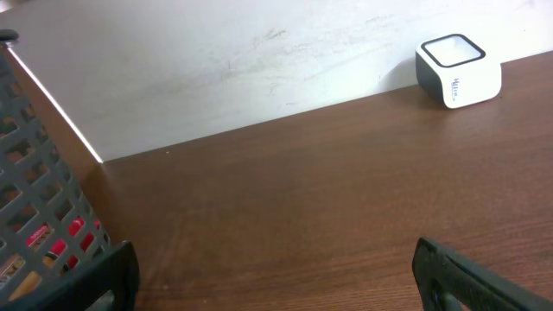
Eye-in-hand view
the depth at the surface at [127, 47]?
0.585 m.
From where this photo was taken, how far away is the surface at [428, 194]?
0.324 m.
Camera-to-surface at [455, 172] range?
0.341 m.
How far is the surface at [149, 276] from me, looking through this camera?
0.338 m.
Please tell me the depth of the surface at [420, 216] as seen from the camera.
0.301 m.
